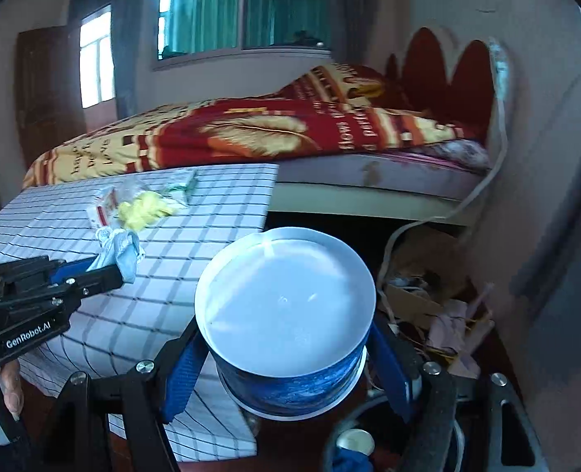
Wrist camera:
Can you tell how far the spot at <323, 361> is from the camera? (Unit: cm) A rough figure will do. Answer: 8 cm.
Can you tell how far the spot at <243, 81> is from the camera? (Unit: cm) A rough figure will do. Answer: 176 cm.
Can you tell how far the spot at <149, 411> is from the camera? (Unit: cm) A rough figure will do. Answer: 5 cm.
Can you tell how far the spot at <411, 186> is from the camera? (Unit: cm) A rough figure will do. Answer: 69 cm.
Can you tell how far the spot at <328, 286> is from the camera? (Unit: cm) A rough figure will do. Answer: 10 cm.
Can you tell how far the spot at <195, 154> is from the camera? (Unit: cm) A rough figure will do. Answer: 63 cm.
